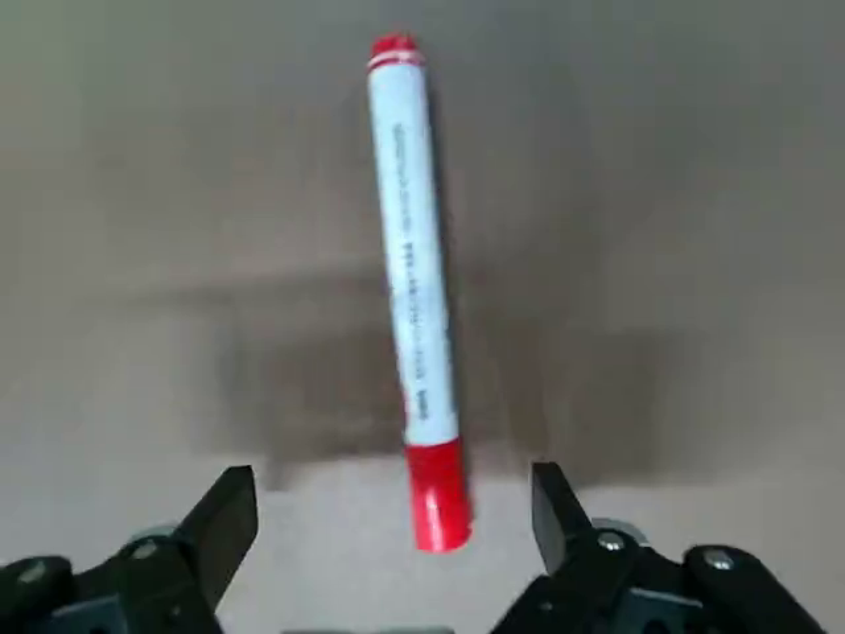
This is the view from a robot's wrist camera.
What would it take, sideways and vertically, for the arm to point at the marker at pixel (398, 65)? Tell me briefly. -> 0.1in right and 4.9in up in the tool frame.
